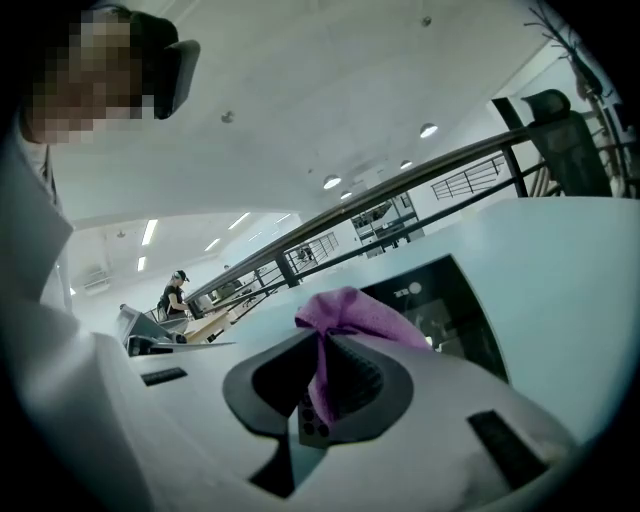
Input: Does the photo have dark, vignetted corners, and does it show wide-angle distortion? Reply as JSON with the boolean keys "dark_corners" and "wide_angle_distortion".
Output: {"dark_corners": true, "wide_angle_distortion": true}
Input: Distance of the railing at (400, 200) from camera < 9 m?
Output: Yes.
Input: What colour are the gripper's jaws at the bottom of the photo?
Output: Dark grey or black
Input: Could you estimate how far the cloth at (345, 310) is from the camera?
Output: 0.11 m.
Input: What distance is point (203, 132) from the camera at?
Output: 1.73 m.
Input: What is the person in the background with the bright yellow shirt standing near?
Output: The person in the background is wearing a black shirt, not a bright yellow one, and is standing near a table.
